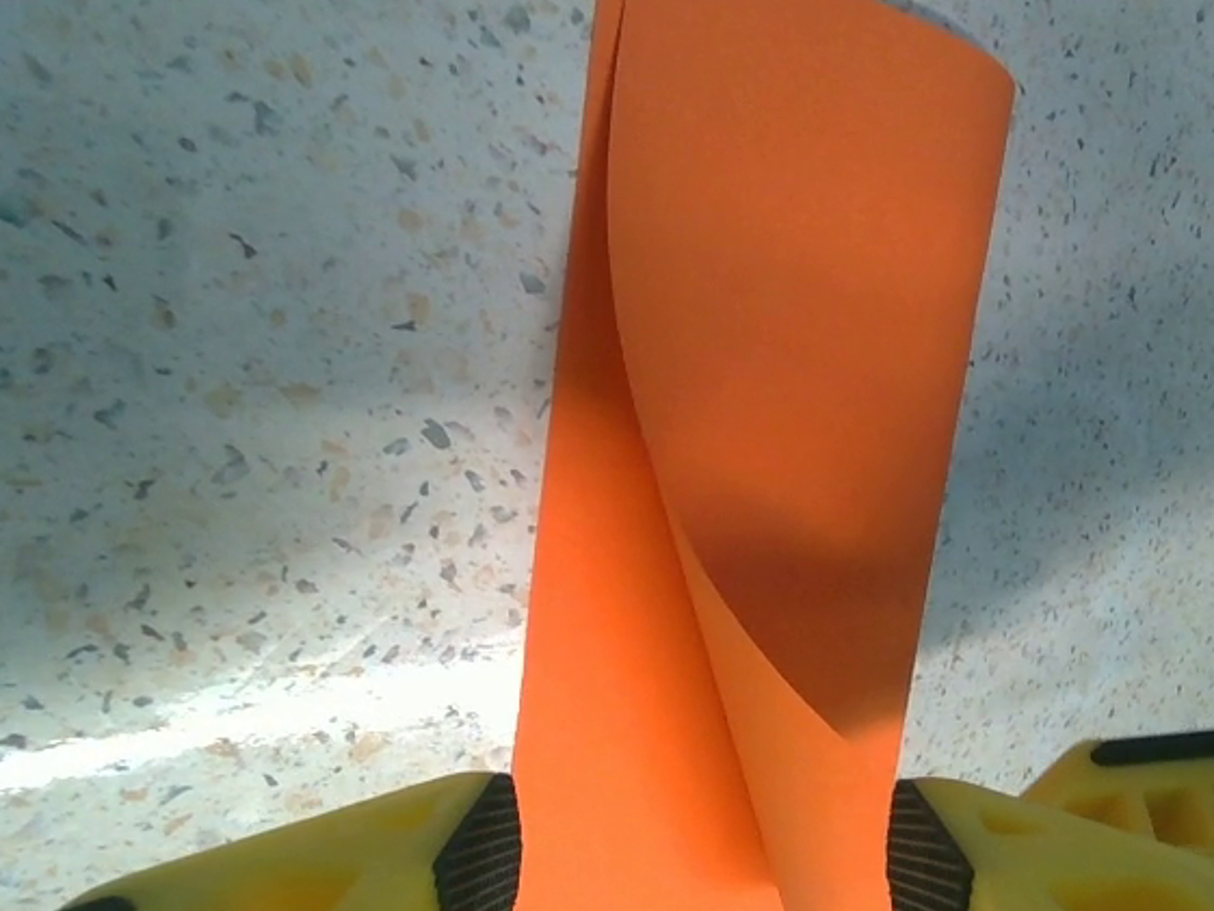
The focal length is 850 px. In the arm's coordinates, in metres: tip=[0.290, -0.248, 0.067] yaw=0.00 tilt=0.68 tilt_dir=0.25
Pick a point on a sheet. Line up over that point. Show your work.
Sheet: pixel (758, 377)
Where the gripper would land: (488, 629)
Error right in the image ≈ 0.054 m
Error up in the image ≈ 0.036 m
Image right, in the arm's axes = (cos(yaw), sin(yaw)) = (cos(0.00), sin(0.00)) = (1.000, 0.000)
Image up, in the arm's axes = (-sin(yaw), cos(yaw)) = (0.000, 1.000)
Move = error right × image right + error up × image up = 0.054 × (1.000, 0.000) + 0.036 × (0.000, 1.000) = (0.054, 0.036) m
Target = tip + move = (0.290, -0.248) + (0.054, 0.036) = (0.344, -0.212) m
Length of the move = √(0.054² + 0.036²) = 0.065 m
Already lined up (within 0.02 m)? 0.065 ≥ 0.02, so no
